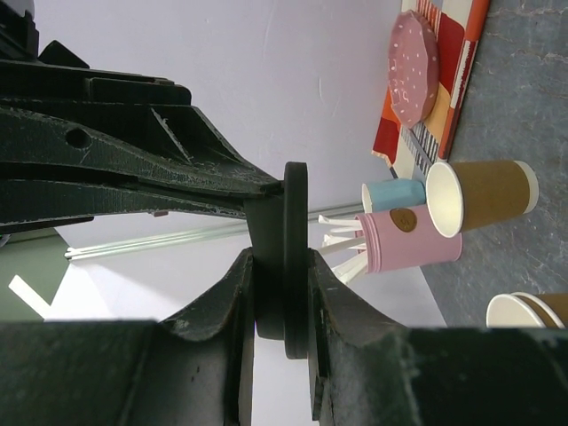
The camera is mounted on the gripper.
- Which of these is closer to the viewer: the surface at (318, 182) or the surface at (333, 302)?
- The surface at (333, 302)
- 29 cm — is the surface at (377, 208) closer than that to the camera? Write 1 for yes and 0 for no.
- 0
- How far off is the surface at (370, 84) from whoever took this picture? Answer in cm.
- ~76.4 cm
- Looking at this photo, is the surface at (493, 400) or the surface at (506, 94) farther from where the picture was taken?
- The surface at (506, 94)
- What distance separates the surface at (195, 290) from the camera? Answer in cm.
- ~86.6 cm
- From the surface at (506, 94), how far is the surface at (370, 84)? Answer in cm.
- ~40.5 cm
